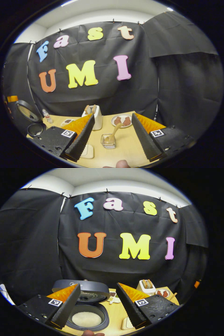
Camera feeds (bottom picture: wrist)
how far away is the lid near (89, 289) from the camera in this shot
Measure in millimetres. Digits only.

161

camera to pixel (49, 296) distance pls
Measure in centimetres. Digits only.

5.9

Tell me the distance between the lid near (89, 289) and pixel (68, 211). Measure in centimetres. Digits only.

95.2

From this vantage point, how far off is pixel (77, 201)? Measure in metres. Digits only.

0.654

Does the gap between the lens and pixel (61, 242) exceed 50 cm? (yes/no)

yes

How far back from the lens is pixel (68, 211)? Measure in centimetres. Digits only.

65.9

